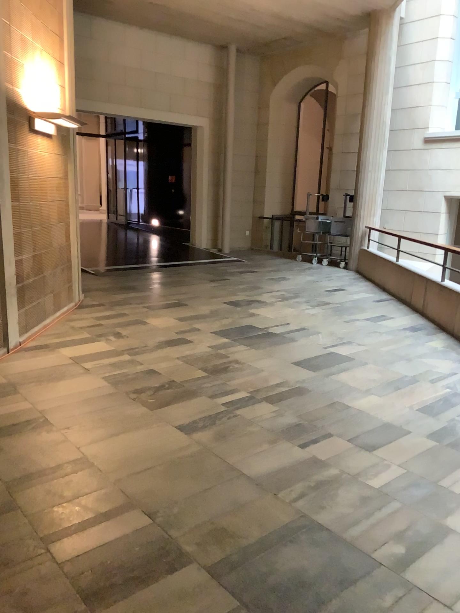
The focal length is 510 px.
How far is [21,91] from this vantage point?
4.48 metres

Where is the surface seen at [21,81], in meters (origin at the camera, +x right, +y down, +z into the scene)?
(-1.84, -1.97, 4.47)

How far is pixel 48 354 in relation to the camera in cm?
455

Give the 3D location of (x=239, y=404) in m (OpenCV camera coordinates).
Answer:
(0.06, 0.72, 3.65)

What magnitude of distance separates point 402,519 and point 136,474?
1.36 meters

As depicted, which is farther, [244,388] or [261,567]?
[244,388]

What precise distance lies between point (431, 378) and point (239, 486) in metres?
2.32

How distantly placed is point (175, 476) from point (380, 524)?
106 centimetres

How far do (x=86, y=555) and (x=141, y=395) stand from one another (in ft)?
5.51

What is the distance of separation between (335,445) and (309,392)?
83 centimetres

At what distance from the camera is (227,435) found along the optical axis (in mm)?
3180

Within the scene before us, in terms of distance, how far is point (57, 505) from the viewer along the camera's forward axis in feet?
7.99

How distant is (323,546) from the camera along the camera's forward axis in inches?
87.2

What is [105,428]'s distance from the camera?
3215 millimetres

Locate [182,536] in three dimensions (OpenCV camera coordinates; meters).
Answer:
(-0.22, 1.03, 2.25)

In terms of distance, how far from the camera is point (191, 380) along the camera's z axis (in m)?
4.07

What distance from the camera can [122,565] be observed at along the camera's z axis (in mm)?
2062

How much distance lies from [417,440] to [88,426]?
6.80 ft

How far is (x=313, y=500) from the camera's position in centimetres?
254
